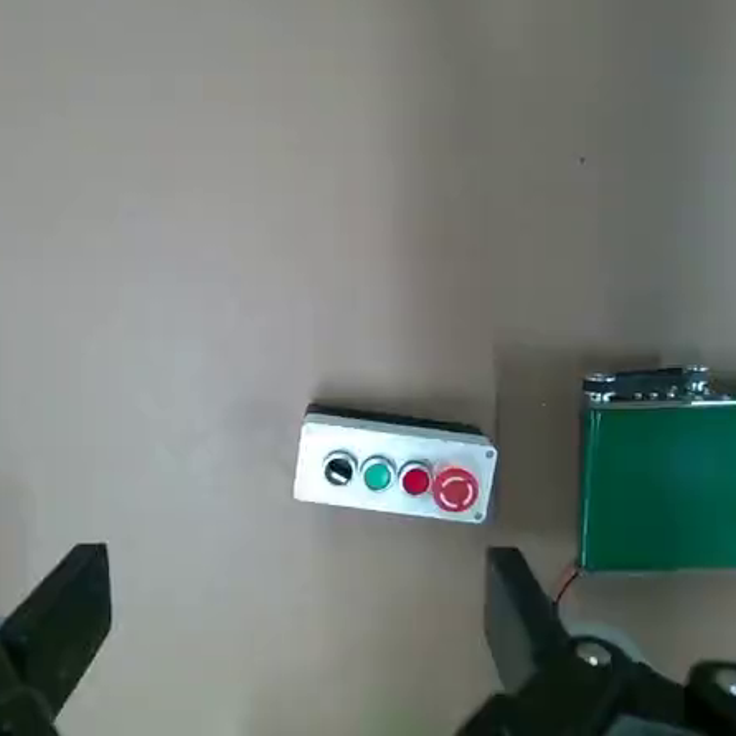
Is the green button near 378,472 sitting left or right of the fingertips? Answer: right
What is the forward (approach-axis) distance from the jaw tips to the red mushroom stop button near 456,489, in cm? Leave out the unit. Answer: 37.3
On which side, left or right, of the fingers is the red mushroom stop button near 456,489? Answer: right
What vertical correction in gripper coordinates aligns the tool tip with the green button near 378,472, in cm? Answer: down 10.4
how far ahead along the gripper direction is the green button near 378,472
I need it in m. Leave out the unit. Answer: 0.381
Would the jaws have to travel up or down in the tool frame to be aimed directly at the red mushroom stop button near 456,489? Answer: down
